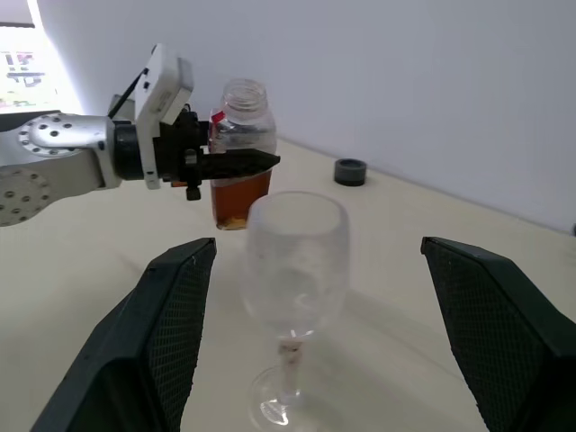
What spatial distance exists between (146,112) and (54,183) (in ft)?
0.315

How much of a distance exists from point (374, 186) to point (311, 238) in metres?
0.504

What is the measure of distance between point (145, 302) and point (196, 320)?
0.065 ft

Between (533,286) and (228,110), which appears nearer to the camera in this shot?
(533,286)

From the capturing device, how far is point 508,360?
66 millimetres

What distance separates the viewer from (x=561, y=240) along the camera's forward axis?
1.732ft

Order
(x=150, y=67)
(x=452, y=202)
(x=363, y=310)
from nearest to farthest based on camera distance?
(x=150, y=67) < (x=363, y=310) < (x=452, y=202)

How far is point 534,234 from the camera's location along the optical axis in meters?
0.543

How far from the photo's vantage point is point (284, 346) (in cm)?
25.6

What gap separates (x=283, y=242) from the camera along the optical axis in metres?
0.211

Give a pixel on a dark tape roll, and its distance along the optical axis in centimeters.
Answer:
[350,171], 67.4 centimeters

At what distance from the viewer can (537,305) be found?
0.065 m

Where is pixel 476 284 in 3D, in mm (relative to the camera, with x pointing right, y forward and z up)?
(42, 76, -15)

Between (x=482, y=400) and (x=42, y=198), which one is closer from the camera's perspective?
(x=482, y=400)

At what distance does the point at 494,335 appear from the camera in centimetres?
6.9

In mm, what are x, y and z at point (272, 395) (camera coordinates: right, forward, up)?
(-6, 288, -146)

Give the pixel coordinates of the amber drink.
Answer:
[242, 193]

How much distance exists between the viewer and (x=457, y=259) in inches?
3.31

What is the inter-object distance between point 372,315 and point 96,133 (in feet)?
1.022
